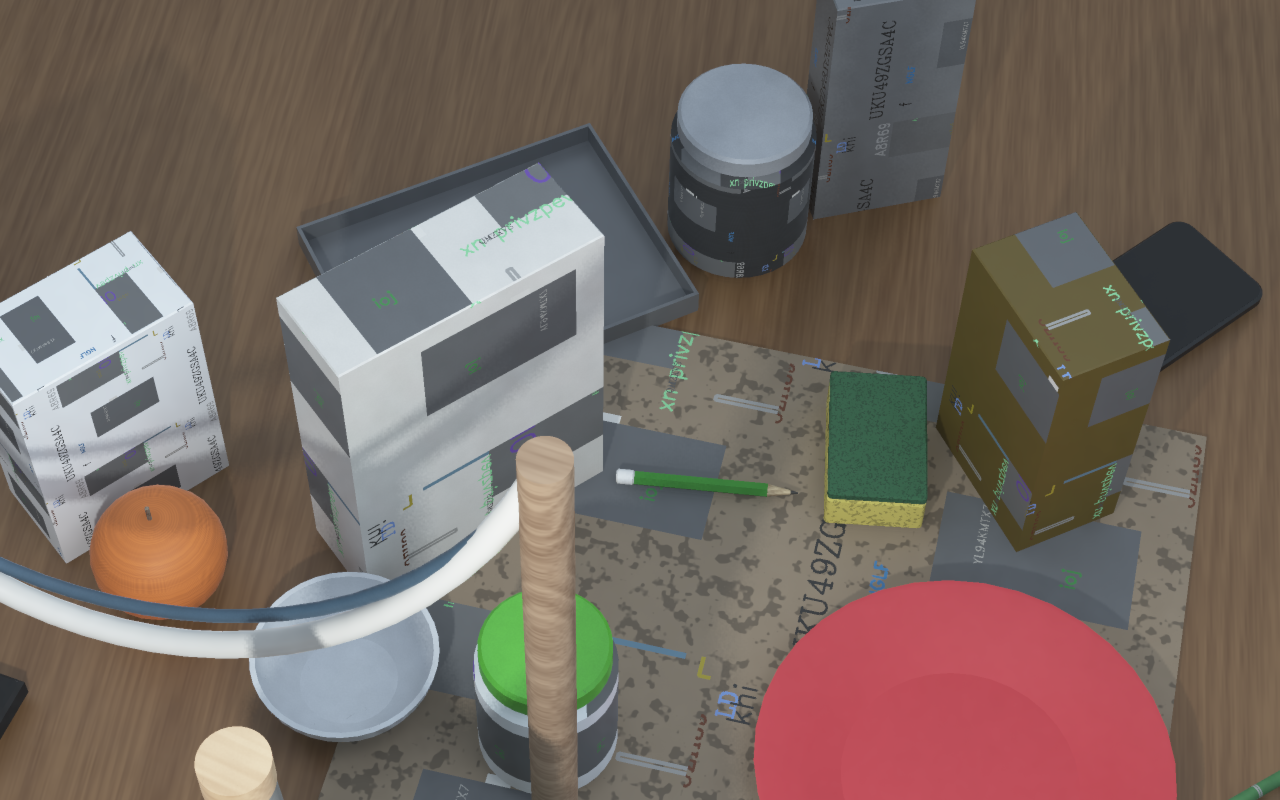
[INFO] point-to-point distance the spot at [905, 797]–the sponge at pixel [876, 450]: 20 centimetres
[INFO] estimated depth of the sponge at pixel [876, 450]: 134 centimetres
[INFO] farther object (the spot at [905, 797] | the spot at [1053, 211]): the spot at [1053, 211]
